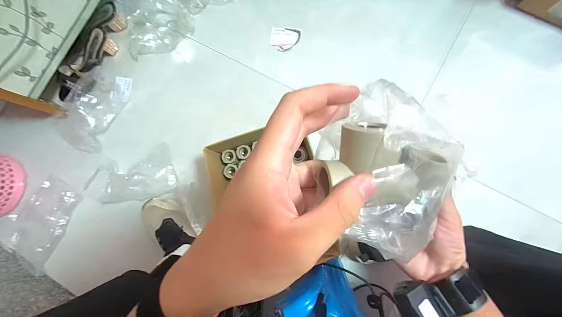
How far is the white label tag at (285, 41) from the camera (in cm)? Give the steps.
Edge pixels: (269, 39), (300, 39)
Physical span: about 8.4 cm
Span in the image = 300 - 269 = 31 px
Focal length: about 250 px
Depth = focal length * physical span / span in the image = 250 * 8.4 / 31 = 67.7 cm
